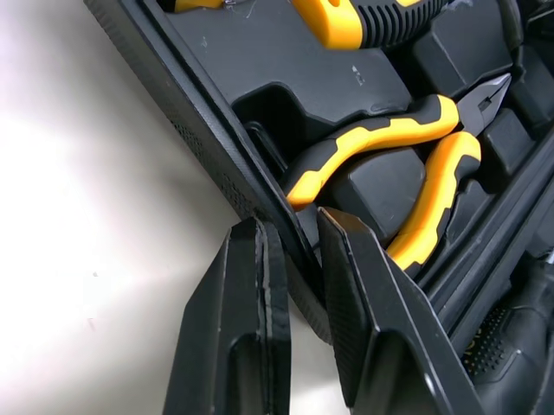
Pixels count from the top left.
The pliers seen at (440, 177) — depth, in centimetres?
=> 12.8 centimetres
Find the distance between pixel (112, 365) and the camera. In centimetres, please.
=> 9.1 centimetres
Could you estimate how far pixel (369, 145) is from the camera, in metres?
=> 0.120 metres
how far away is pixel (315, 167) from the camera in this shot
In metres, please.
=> 0.107 metres
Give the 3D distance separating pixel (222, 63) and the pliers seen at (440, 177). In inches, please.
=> 3.5 inches
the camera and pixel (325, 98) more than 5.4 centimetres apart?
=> yes
